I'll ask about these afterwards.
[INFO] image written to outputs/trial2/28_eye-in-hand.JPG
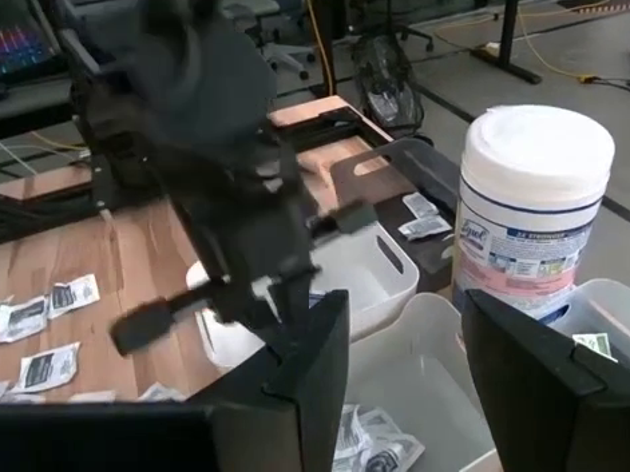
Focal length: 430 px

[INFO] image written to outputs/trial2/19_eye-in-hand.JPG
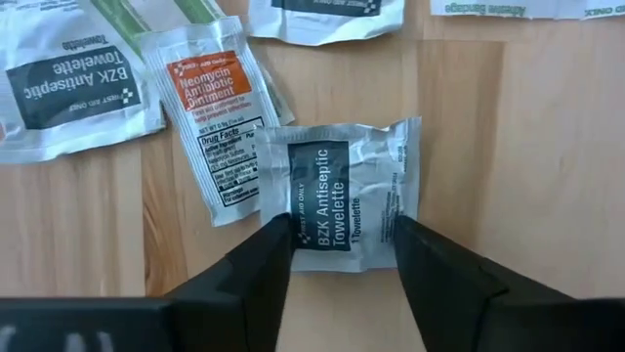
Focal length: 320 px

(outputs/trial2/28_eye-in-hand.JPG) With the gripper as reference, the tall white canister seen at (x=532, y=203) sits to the right.
